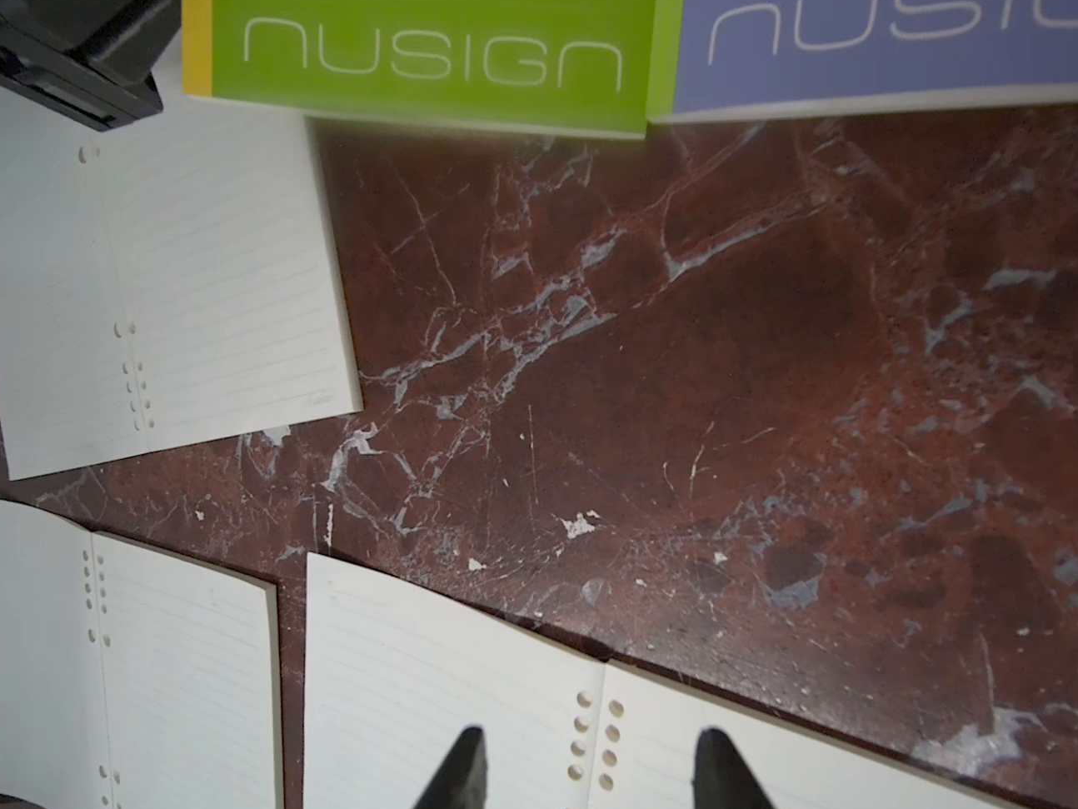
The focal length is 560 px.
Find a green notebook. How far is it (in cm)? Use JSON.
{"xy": [420, 26], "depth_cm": 17.2}
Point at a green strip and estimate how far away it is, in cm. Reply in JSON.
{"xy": [665, 85], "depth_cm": 17.0}
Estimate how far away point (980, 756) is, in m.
0.164
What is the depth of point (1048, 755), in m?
0.157
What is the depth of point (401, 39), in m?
0.172
